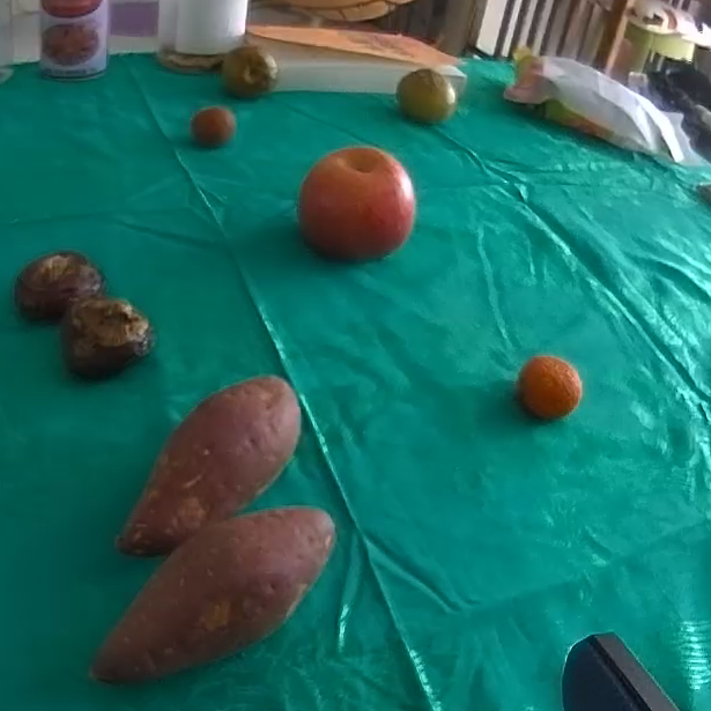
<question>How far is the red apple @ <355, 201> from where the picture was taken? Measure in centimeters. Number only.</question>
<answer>36.2</answer>
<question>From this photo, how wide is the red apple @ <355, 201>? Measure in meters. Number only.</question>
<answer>0.064</answer>
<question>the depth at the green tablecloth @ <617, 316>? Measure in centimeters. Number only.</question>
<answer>40.0</answer>
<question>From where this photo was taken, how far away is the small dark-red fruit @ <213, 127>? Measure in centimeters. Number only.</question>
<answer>47.1</answer>
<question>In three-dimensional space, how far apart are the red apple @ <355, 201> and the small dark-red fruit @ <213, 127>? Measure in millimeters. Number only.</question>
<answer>166</answer>
